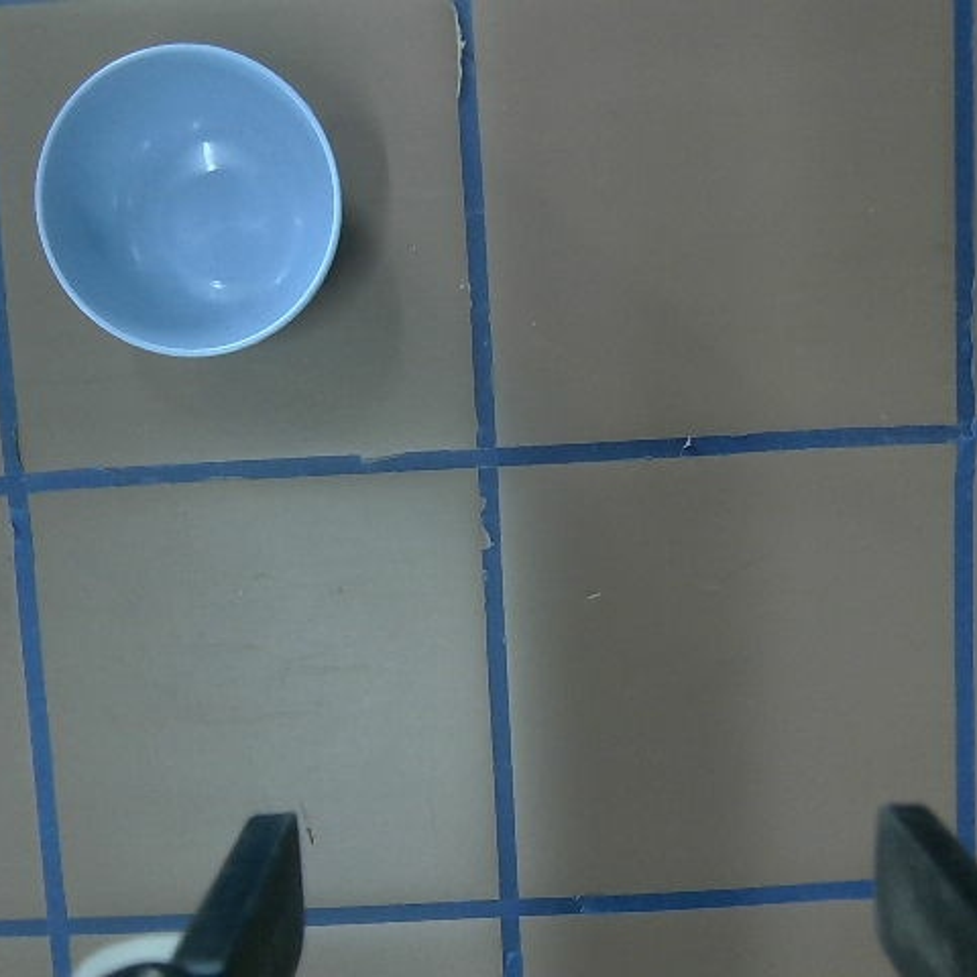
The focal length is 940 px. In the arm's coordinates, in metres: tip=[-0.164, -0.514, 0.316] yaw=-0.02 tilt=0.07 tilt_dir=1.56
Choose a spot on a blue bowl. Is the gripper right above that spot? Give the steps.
Blue bowl: at (188, 182)
Going straight down, the gripper lands at: (538, 576)
Error right in the image: about -0.165 m
Error up in the image: about 0.198 m
Image right, in the arm's axes = (cos(yaw), sin(yaw)) = (cos(-0.02), sin(-0.02)) = (1.000, -0.020)
Image up, in the arm's axes = (-sin(yaw), cos(yaw)) = (0.020, 1.000)
Move = error right * image right + error up * image up = -0.165 * (1.000, -0.020) + 0.198 * (0.020, 1.000) = (-0.161, 0.201) m
Goal = tip + move = (-0.164, -0.514) + (-0.161, 0.201) = (-0.325, -0.313) m
Length of the move = sqrt((-0.161)^2 + 0.201^2) = 0.258 m
Lined up (within 0.02 m)? 0.258 >= 0.02, so no
